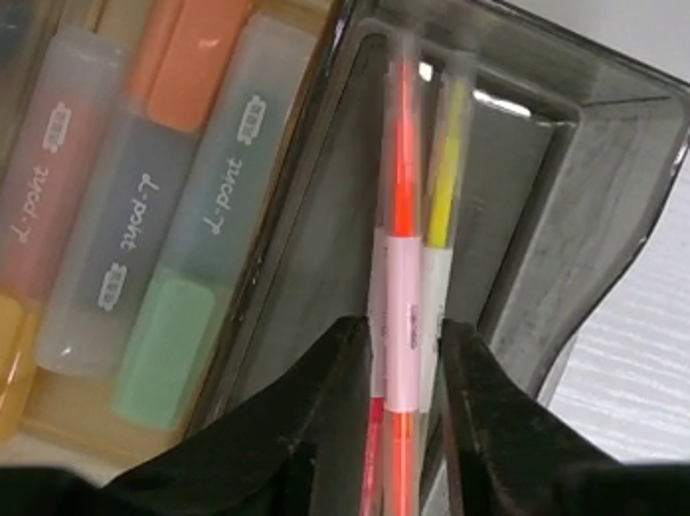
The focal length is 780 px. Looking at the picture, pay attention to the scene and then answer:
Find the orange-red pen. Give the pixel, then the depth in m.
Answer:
(398, 161), 0.207 m

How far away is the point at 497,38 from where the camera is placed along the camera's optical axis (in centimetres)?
17.5

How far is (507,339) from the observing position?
22.2cm

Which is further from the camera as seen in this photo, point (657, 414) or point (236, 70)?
point (657, 414)

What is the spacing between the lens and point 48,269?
0.699 feet

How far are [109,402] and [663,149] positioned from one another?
15.9 cm

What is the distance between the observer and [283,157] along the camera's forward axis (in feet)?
0.554

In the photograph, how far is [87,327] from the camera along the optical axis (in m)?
0.215

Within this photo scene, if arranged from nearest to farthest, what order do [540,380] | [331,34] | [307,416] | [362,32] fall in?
[307,416] → [331,34] → [540,380] → [362,32]

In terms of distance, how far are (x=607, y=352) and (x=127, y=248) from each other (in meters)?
0.142

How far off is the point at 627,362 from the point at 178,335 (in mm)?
132

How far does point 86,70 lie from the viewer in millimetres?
209

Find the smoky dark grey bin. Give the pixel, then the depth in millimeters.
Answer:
(627,171), 179 millimeters

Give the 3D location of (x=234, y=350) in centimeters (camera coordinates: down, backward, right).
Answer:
(2.7, -22.8, -3.1)

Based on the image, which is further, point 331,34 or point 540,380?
point 540,380

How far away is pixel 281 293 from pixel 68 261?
0.190ft

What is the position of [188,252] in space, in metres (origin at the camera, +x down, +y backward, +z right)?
(-0.002, -0.213, -0.041)

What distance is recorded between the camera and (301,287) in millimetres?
230

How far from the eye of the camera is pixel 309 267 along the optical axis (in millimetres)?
229
